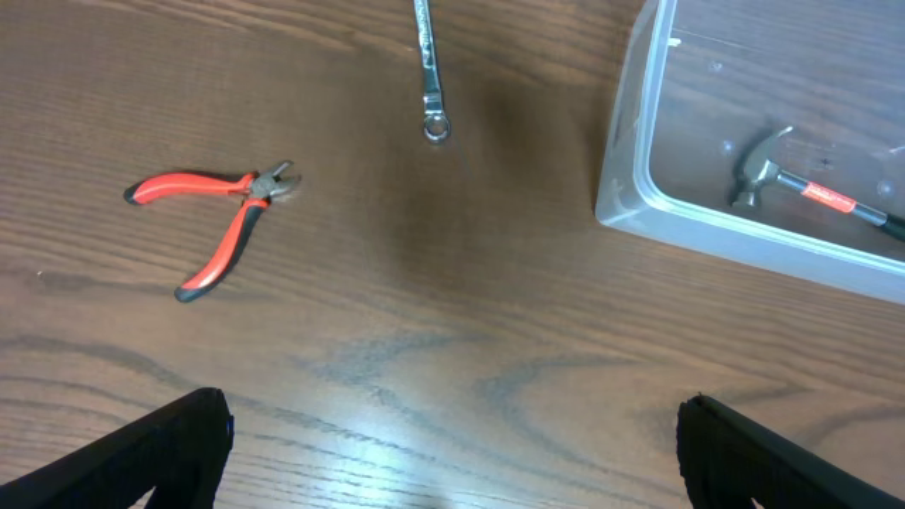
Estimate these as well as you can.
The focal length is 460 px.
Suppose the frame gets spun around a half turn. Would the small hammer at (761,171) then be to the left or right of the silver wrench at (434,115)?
left
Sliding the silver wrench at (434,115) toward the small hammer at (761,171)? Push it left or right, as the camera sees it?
right
